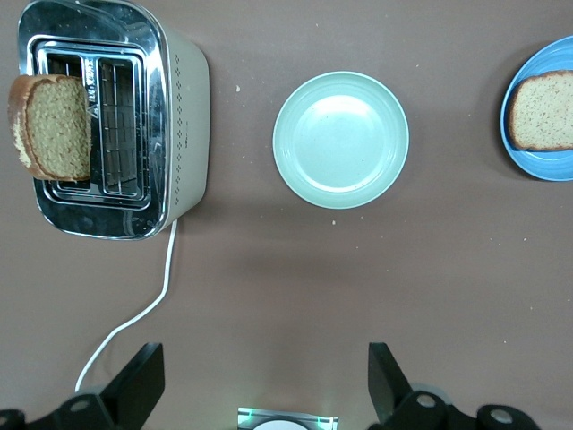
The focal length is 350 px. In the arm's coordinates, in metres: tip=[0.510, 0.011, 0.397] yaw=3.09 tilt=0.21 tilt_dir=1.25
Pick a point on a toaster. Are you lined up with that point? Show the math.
Toaster: at (144, 75)
Going straight down, the gripper lands at: (296, 187)
Gap right in the picture ≈ -0.145 m
Gap up in the picture ≈ 0.148 m
Picture right, in the arm's axes = (cos(yaw), sin(yaw)) = (cos(3.09), sin(3.09)) = (-0.999, 0.052)
Picture up, in the arm's axes = (-sin(yaw), cos(yaw)) = (-0.052, -0.999)
Move = gap right × picture right + gap up × picture up = -0.145 × (-0.999, 0.052) + 0.148 × (-0.052, -0.999) = (0.137, -0.155) m
New position = tip + move = (0.510, 0.011) + (0.137, -0.155) = (0.647, -0.144) m
Length of the move = √(0.137² + (-0.155)²) = 0.207 m
Lined up (within 0.02 m)? 0.207 ≥ 0.02, so no
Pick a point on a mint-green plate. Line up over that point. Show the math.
Mint-green plate: at (341, 138)
Going straight down, the gripper lands at: (296, 187)
Gap right in the picture ≈ 0.068 m
Gap up in the picture ≈ 0.071 m
Picture right, in the arm's axes = (cos(yaw), sin(yaw)) = (cos(3.09), sin(3.09)) = (-0.999, 0.052)
Picture up, in the arm's axes = (-sin(yaw), cos(yaw)) = (-0.052, -0.999)
Move = gap right × picture right + gap up × picture up = 0.068 × (-0.999, 0.052) + 0.071 × (-0.052, -0.999) = (-0.072, -0.067) m
New position = tip + move = (0.510, 0.011) + (-0.072, -0.067) = (0.438, -0.056) m
Length of the move = √((-0.072)² + (-0.067)²) = 0.098 m
Lined up before the move (within 0.02 m)? 0.098 ≥ 0.02, so no
